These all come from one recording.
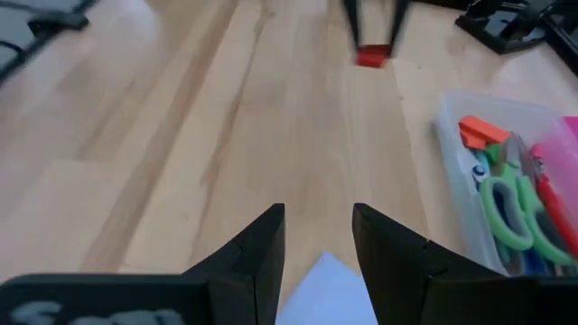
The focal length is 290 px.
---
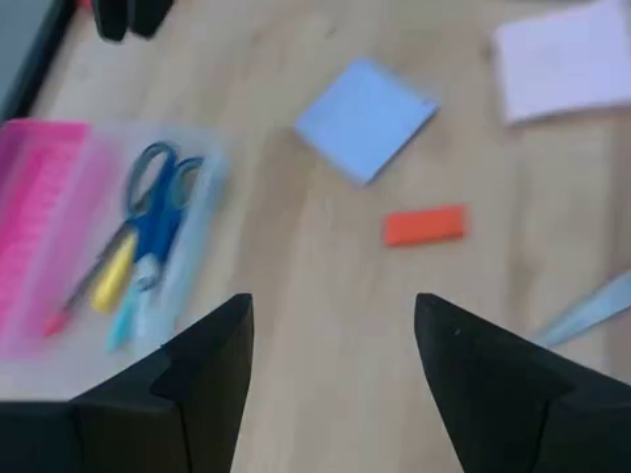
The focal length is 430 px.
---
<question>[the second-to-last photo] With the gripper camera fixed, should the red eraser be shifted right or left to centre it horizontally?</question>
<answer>left</answer>
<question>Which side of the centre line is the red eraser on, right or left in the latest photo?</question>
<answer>right</answer>
